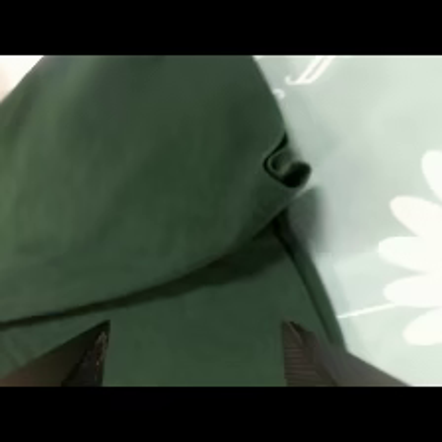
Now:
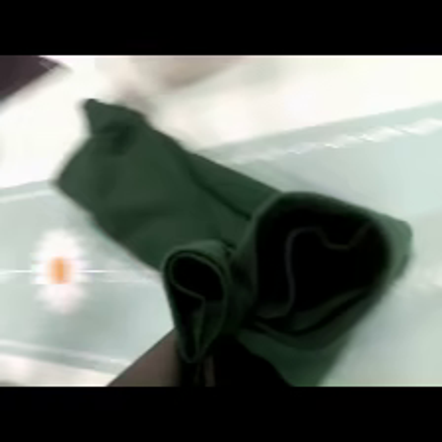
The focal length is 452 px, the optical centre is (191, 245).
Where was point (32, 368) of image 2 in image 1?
out of view
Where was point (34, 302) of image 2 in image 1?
out of view
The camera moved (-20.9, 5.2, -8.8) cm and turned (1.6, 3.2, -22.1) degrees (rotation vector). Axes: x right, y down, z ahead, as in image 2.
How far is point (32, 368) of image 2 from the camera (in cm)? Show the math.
Same point in image 1: out of view, so can't triangulate
Depth ≈ 68.5 cm
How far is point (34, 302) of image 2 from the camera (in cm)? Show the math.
Same point in image 1: out of view, so can't triangulate
Depth ≈ 68.5 cm
